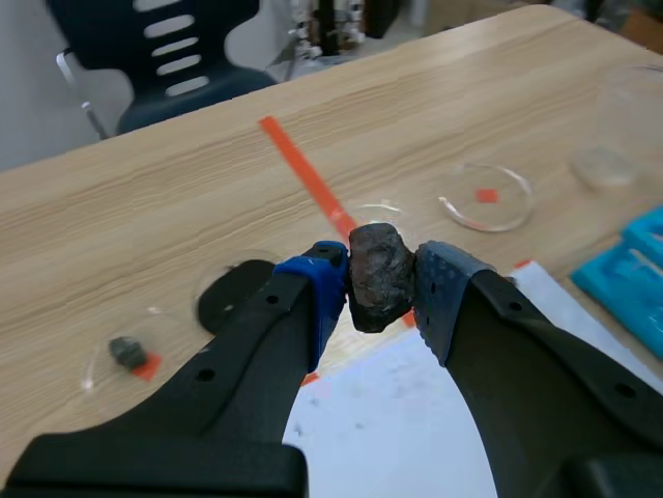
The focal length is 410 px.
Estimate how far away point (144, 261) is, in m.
0.376
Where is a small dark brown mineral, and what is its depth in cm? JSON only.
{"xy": [380, 293], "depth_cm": 13.5}
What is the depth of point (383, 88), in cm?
53.9
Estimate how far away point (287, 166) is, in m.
0.451
